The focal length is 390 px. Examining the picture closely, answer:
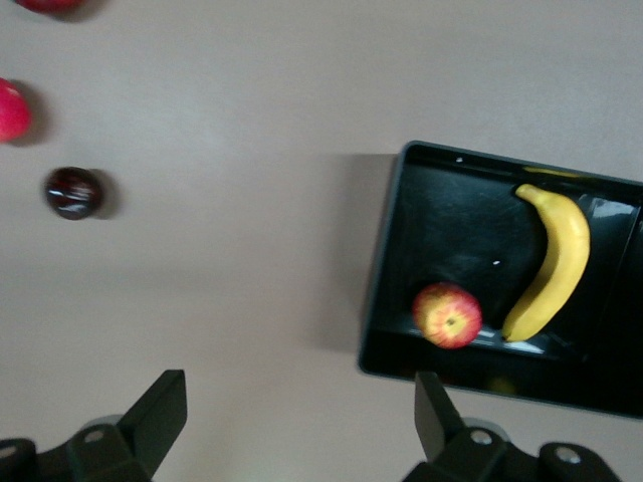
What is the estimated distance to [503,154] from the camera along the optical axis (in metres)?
0.450

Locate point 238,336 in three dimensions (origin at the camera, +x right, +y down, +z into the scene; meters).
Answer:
(-0.113, 0.120, 0.509)

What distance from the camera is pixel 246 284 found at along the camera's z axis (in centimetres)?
49.3

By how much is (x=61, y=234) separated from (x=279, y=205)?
280 millimetres

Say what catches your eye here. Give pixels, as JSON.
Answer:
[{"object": "box wall", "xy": [382, 271]}]

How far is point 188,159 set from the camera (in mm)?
462

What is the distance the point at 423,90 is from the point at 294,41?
0.506 feet

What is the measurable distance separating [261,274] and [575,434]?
477 mm

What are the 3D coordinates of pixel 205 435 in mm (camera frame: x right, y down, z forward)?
(-167, 267, 543)

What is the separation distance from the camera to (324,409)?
528 mm

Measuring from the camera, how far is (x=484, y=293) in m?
0.488

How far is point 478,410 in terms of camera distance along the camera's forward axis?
1.721 ft

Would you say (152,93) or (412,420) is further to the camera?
(412,420)

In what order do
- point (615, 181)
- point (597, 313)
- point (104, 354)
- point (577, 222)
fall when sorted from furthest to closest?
point (104, 354) > point (597, 313) > point (577, 222) > point (615, 181)

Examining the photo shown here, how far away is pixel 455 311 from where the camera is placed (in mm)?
426

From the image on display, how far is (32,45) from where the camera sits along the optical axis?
44.1cm

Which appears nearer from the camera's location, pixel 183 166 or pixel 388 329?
pixel 183 166

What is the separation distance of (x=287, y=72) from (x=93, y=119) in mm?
236
